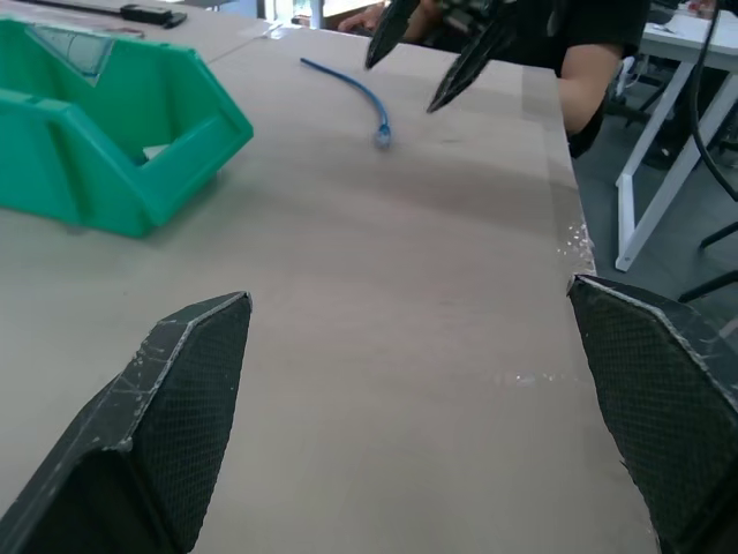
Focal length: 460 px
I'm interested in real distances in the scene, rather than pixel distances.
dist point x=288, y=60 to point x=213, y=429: 54.1 cm.
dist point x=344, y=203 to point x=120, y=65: 18.2 cm.
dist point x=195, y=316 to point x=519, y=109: 47.8 cm.
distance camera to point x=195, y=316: 7.8 cm.
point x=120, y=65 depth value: 30.9 cm.
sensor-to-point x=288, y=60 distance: 53.3 cm.
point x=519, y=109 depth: 47.8 cm.
